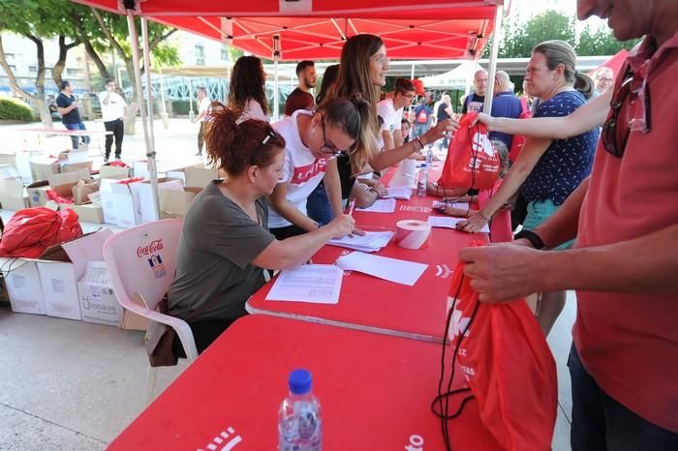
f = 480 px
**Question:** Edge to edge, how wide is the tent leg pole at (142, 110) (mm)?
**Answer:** 35 mm.

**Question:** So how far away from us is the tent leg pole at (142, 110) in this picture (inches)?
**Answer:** 115.3 in.

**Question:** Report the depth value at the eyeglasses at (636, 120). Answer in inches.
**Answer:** 33.2 in.

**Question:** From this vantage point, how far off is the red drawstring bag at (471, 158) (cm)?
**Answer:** 195.2 cm.

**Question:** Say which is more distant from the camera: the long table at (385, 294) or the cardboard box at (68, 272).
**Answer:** The cardboard box.

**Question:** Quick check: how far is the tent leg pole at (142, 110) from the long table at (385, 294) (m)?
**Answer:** 2.244 m.

